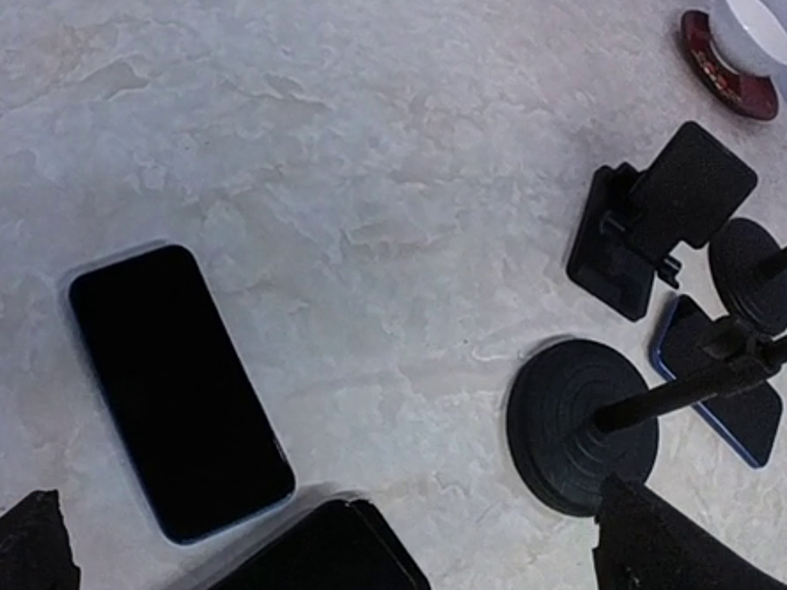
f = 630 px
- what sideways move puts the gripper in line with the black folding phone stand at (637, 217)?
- Something like 8.1 in right.
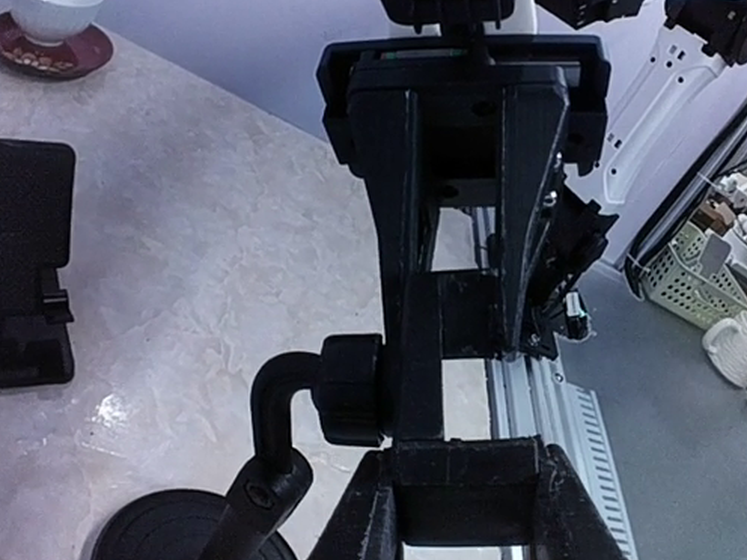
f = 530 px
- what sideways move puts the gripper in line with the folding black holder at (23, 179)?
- Something like 8.5 in left.
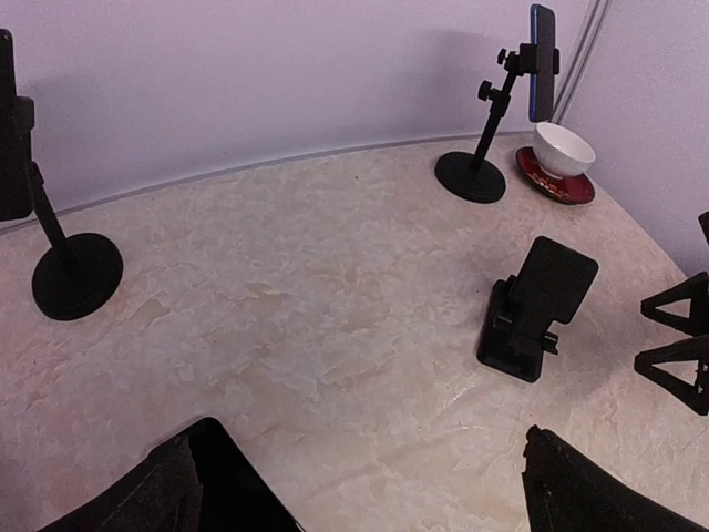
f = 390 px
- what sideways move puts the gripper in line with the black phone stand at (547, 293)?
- Something like 6.9 in right.
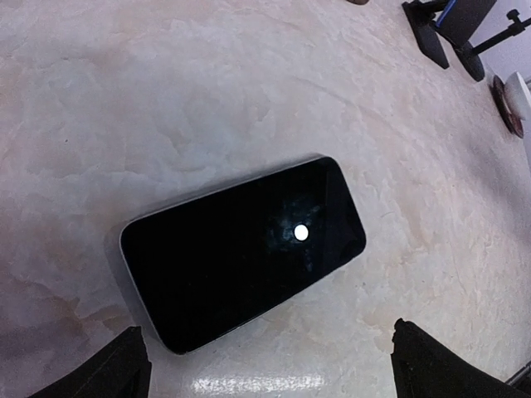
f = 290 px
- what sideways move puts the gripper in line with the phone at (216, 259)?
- Something like 1.0 in left.
